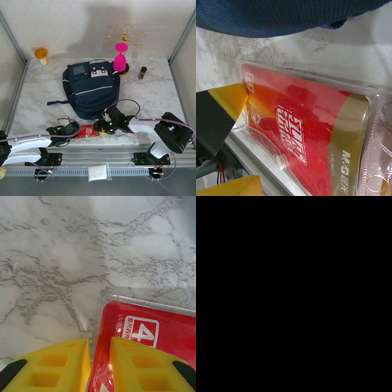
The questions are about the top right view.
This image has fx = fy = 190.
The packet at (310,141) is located 0.030 m from the end effector's fingertips.
